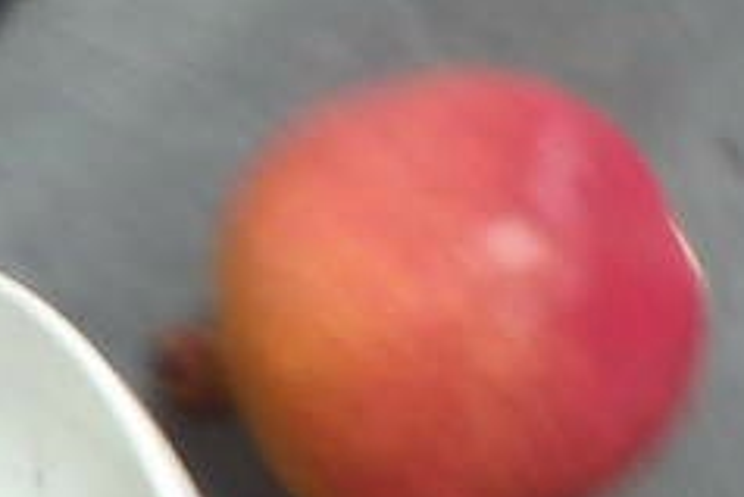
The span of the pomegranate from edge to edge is 7.6 centimeters.
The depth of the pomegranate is 20.0 centimeters.
